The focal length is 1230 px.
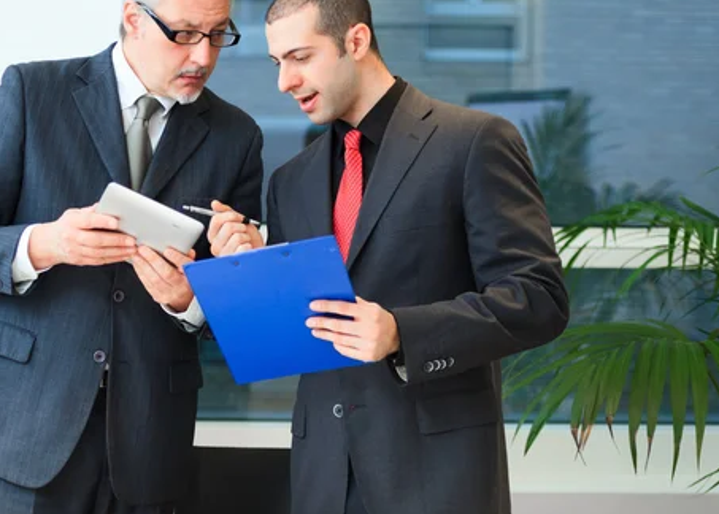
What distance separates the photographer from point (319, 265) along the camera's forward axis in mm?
2010

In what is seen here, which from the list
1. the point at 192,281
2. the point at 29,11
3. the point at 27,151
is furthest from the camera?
the point at 29,11

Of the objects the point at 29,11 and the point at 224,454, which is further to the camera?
the point at 29,11

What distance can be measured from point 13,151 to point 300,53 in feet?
1.98

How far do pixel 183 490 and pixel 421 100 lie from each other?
0.95 meters

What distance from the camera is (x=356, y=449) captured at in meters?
2.32

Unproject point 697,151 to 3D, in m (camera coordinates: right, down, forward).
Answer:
(1.19, -0.37, 4.35)

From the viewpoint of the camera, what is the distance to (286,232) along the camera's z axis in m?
2.48

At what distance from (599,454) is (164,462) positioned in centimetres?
224

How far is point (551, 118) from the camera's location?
431 cm

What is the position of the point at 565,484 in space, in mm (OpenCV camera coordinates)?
(704, 777, 4194)

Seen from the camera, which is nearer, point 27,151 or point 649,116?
point 27,151

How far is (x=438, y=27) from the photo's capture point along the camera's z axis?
4.25 meters

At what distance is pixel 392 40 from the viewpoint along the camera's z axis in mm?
4250

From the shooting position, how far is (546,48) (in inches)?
169

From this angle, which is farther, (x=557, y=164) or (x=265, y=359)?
(x=557, y=164)

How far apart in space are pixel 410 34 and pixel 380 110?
1863 millimetres

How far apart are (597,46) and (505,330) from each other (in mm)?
2323

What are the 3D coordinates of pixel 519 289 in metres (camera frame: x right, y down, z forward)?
(0.29, 0.06, 2.23)

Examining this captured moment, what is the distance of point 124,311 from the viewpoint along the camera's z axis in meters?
2.48

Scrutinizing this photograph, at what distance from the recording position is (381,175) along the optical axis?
2.37m

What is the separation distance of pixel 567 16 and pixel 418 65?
550mm

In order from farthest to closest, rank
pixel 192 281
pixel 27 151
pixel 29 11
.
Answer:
1. pixel 29 11
2. pixel 27 151
3. pixel 192 281
